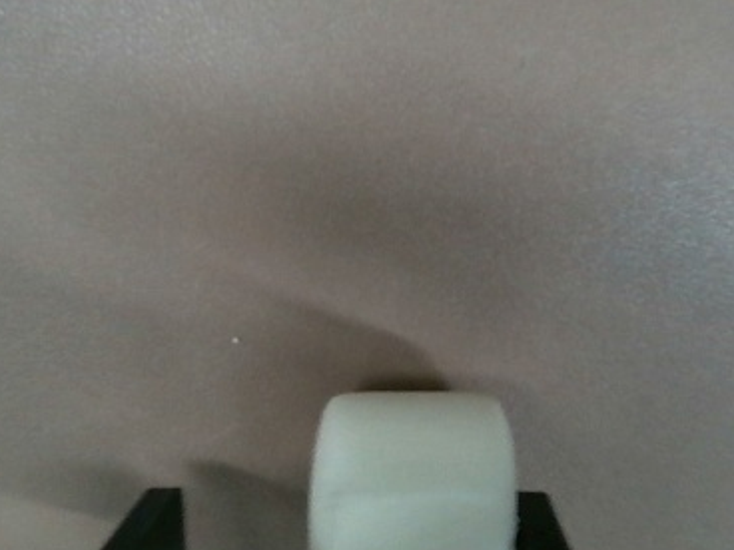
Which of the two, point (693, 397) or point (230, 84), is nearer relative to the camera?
point (230, 84)

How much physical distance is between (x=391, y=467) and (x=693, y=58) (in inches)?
3.91

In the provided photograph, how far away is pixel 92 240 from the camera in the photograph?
0.15 meters

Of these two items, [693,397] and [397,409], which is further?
[693,397]

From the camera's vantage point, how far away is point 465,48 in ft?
0.48

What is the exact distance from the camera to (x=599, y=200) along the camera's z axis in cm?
15.8

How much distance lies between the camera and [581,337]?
16.5 centimetres

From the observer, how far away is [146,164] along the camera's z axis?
0.489ft

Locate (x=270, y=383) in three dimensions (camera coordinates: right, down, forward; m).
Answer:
(-0.020, 0.023, 0.163)

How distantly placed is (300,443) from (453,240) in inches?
2.15

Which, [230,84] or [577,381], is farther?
[577,381]

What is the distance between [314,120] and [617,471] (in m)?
0.10

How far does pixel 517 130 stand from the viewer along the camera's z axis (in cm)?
15.2

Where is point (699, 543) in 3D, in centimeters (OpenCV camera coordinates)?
(7.9, 6.4, 18.2)

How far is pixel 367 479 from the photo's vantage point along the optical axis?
0.14m

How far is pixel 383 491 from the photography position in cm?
13.4

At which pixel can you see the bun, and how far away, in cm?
[411,541], 13.3 cm
